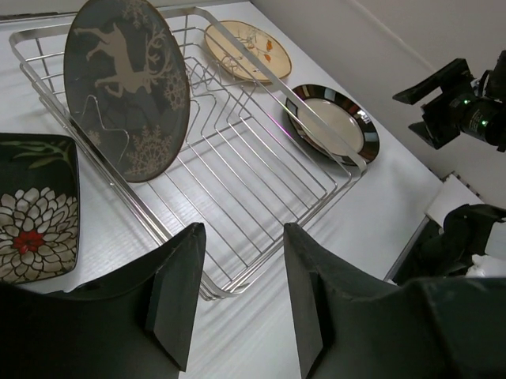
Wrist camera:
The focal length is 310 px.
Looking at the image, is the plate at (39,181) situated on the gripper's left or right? left
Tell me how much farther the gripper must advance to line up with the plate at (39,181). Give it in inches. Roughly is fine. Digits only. 7
